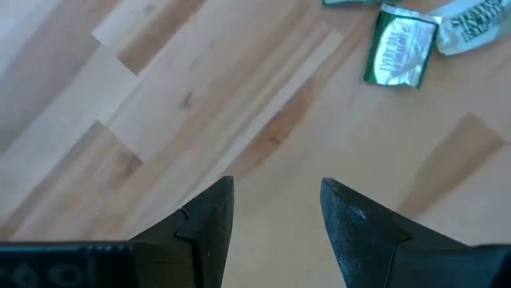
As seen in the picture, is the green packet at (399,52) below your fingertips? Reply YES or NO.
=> NO.
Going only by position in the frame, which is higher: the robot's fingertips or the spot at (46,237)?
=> The robot's fingertips are higher in the frame.
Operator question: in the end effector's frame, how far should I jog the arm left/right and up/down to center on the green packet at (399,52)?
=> Go 83 millimeters right and 56 millimeters up.
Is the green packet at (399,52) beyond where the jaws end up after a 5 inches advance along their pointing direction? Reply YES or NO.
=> NO
